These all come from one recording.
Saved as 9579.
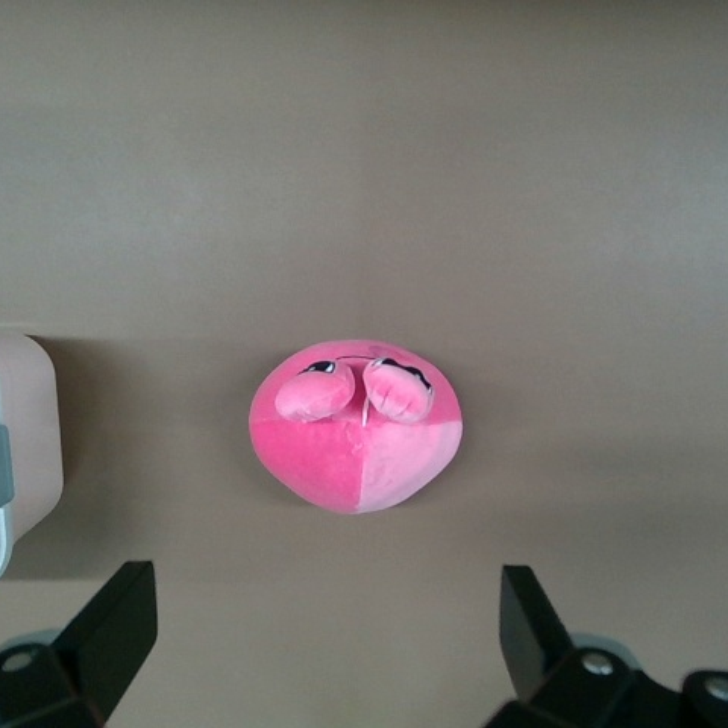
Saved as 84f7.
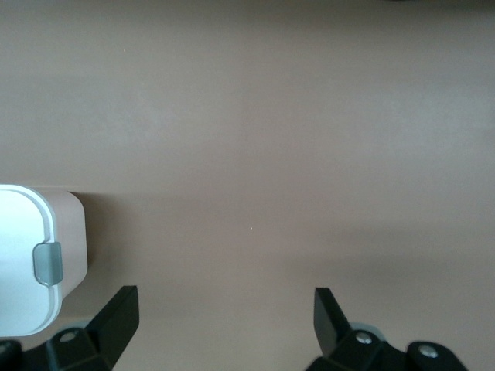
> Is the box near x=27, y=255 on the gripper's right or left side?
Left.
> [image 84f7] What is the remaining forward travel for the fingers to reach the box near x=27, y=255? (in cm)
About 27.7 centimeters.
